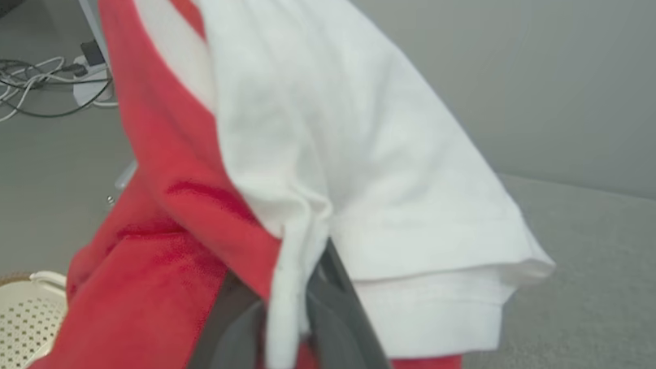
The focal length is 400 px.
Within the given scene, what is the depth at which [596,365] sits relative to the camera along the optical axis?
0.189 m

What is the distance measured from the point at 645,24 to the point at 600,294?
27.9 cm

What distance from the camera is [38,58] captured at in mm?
1153

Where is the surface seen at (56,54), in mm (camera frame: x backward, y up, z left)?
(-1159, 398, 822)

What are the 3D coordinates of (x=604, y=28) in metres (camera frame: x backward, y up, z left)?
(-0.384, 0.143, -0.253)

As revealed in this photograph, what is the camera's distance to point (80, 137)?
89.0cm

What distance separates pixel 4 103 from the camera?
100.3cm

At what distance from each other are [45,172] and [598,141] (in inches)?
38.51

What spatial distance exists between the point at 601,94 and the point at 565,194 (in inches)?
8.09

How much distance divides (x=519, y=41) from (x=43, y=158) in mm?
941

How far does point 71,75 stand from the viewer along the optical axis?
1.054 metres

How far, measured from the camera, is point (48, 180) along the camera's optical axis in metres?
0.802

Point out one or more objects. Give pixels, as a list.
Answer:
- garment [345, 170]

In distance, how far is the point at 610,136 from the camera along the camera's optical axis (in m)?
0.446

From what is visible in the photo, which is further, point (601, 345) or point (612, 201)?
point (612, 201)

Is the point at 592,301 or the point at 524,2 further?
the point at 524,2

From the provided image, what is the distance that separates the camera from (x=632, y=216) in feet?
0.872

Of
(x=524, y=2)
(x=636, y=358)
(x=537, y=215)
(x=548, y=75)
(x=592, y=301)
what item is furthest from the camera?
(x=548, y=75)
